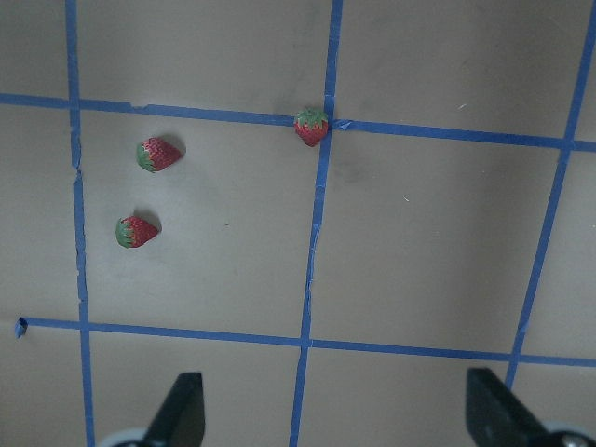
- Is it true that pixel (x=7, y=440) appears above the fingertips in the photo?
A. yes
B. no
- B
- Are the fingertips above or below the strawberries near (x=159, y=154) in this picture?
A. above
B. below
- B
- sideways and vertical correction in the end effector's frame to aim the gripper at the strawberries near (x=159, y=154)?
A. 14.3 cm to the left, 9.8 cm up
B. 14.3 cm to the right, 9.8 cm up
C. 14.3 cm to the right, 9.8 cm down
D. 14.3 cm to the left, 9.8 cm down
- A
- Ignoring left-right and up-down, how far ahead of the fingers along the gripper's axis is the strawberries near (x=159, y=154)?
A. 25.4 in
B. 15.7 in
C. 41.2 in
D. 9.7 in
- D
